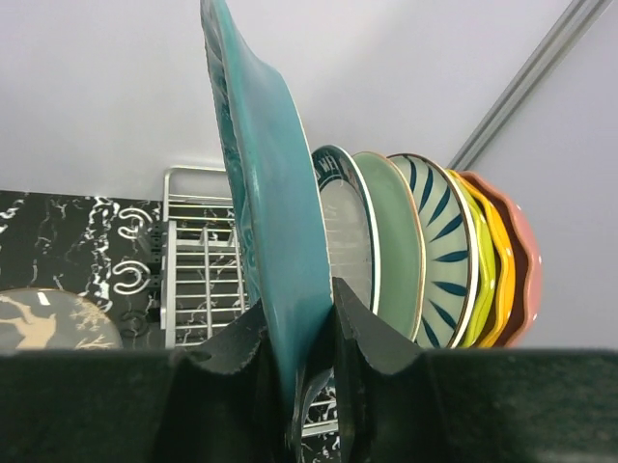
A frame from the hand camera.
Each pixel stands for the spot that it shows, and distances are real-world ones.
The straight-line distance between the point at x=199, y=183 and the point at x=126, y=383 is 0.642 metres.
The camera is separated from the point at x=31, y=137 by 0.520 metres.
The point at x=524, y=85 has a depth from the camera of 0.584 metres.
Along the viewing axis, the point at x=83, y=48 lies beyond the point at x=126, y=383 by 0.411 metres.
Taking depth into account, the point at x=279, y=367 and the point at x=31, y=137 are 0.606 metres apart.
